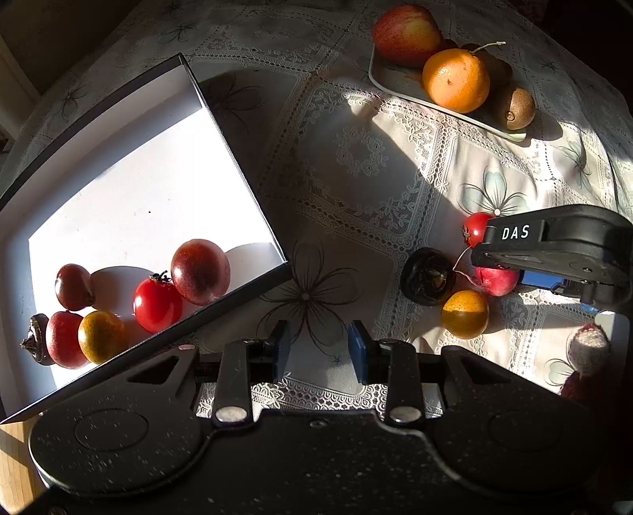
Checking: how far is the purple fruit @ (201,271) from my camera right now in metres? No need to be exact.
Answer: 0.15
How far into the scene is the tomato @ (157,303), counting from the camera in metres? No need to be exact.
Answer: 0.15
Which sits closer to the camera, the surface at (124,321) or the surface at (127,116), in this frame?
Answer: surface at (124,321)
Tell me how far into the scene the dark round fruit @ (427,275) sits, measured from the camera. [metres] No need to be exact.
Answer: 0.20
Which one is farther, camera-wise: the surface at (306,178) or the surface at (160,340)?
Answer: surface at (306,178)
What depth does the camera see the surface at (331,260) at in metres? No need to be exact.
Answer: 0.21
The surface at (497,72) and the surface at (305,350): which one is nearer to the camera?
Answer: surface at (305,350)
